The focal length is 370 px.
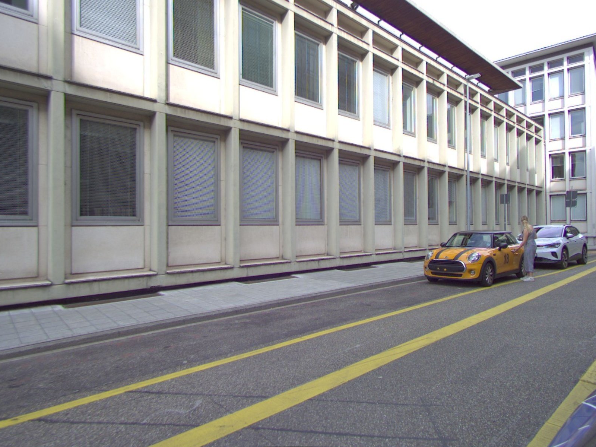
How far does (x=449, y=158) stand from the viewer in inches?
685

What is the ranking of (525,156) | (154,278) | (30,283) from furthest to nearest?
(525,156) > (154,278) > (30,283)

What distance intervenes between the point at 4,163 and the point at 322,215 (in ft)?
29.2

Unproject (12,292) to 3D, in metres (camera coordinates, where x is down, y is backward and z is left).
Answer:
(1.15, -6.40, 4.95)

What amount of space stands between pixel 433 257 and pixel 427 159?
7.24m

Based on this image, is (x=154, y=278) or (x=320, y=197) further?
(x=320, y=197)

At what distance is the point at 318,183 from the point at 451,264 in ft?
15.4

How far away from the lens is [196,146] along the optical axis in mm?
9163

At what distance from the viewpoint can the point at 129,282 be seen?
7.68 metres

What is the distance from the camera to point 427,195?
631 inches

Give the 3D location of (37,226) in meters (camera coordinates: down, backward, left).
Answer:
(0.06, -6.96, 4.91)

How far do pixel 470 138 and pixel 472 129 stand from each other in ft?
1.56

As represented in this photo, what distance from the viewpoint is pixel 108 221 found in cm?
776

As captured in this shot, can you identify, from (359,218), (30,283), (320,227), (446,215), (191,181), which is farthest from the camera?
(446,215)

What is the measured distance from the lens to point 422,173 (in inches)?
635

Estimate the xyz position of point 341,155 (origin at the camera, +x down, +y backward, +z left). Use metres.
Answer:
(-2.28, -12.76, -1.49)

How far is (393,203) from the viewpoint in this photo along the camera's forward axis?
1487 cm

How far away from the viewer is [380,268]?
12.4 meters

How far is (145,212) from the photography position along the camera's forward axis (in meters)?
8.32

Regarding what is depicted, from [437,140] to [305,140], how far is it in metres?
8.89

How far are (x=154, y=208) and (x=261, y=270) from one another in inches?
127

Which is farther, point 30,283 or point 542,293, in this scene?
point 542,293

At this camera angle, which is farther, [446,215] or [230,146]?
[446,215]
